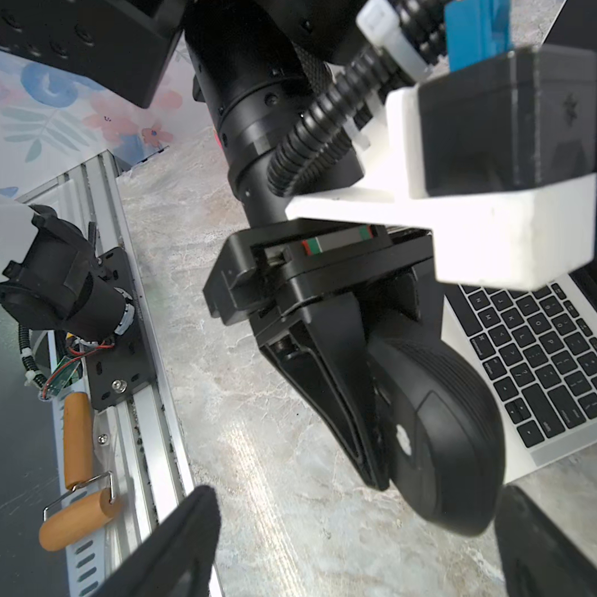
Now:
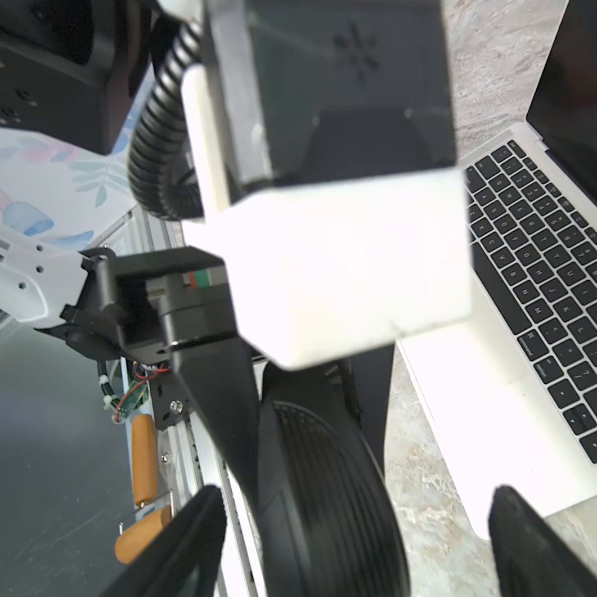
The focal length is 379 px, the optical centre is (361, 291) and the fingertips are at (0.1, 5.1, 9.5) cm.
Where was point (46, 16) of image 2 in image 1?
out of view
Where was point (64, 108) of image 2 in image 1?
[120, 55]
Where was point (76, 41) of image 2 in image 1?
out of view
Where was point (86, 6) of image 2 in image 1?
out of view
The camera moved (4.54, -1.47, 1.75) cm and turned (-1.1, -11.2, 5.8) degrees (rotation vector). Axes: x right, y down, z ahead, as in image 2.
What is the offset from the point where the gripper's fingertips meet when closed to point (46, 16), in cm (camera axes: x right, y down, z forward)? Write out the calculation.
In image 1: out of view, so can't triangulate
Depth ≈ 11.9 cm
Right of the camera ≈ -9.9 cm
Down from the camera ≈ -8.1 cm
From the fingertips = (right, down, depth) - fingertips = (-9.9, -8.1, 11.9) - (0.1, 5.1, 9.5) = (-10.0, -13.2, 2.4) cm
Between the fingers? no
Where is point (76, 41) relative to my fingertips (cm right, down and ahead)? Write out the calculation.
In image 1: out of view, so can't triangulate
Depth ≈ 12.7 cm
Right of the camera ≈ -9.6 cm
Down from the camera ≈ -7.9 cm
From the fingertips = (right, down, depth) - fingertips = (-9.6, -7.9, 12.7) - (0.1, 5.1, 9.5) = (-9.7, -13.0, 3.2) cm
Between the fingers? no
